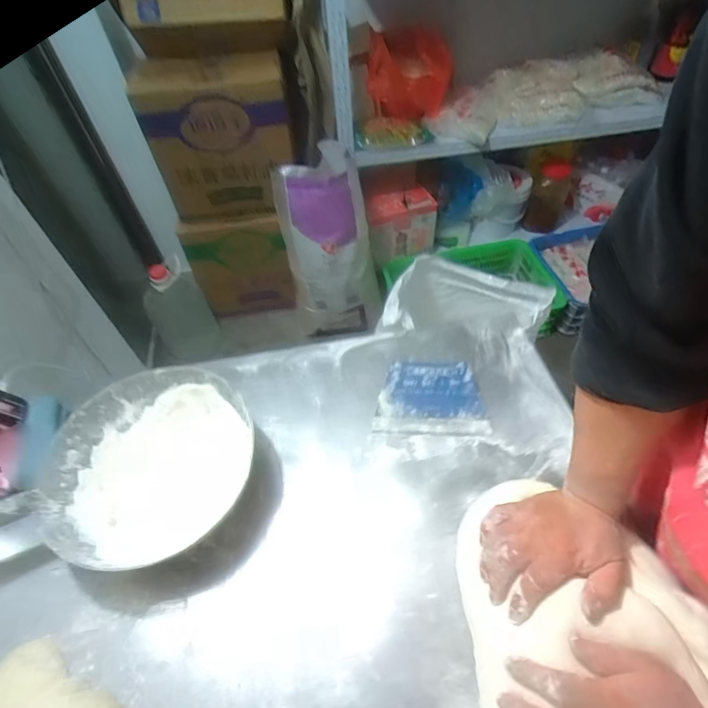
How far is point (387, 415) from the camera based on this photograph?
0.635m

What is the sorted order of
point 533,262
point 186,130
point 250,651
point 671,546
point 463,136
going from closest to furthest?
1. point 671,546
2. point 250,651
3. point 186,130
4. point 463,136
5. point 533,262

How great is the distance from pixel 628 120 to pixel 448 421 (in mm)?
1606

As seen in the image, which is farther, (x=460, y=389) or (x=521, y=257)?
(x=521, y=257)

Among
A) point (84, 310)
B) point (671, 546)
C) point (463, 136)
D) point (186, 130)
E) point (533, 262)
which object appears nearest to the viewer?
point (671, 546)

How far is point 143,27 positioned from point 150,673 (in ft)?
4.878

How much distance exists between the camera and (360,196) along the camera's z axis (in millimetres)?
1391

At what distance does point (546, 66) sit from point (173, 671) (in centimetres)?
190.7

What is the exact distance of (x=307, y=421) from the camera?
65.6cm

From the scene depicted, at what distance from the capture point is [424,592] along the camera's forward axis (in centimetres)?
49.5

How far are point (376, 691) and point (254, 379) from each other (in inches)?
17.06

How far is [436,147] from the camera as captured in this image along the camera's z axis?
1.450 meters

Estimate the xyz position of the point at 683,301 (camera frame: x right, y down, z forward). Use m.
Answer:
(0.238, -0.038, 0.309)

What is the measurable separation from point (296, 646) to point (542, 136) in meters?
1.699

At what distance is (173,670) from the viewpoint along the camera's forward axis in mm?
458

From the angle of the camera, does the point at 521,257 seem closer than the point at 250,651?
No

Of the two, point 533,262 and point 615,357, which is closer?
point 615,357

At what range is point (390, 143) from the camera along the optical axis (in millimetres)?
1458

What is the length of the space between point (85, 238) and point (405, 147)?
120.9cm

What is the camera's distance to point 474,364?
2.275 ft

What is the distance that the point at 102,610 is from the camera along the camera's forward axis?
497 millimetres

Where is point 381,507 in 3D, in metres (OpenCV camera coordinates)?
(0.037, 0.198, 0.560)

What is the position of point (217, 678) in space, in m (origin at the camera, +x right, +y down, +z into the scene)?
(-0.140, 0.337, 0.452)
